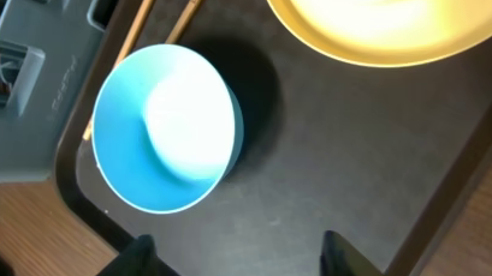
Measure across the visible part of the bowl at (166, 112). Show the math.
Physical size ≈ 11.5 cm
Edge pixels: (109, 75), (216, 182)
Size in pixels = √((216 − 109)² + (182 − 75)²) = 151 px
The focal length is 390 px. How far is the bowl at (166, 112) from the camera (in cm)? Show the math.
Depth = focal length × physical size / size in pixels = 390 × 11.5 / 151 = 29.7 cm
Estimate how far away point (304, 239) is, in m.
0.279
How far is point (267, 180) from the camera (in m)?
0.292
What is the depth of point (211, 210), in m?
0.309
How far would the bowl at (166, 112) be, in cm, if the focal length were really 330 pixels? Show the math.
Depth = focal length × physical size / size in pixels = 330 × 11.5 / 151 = 25.1 cm
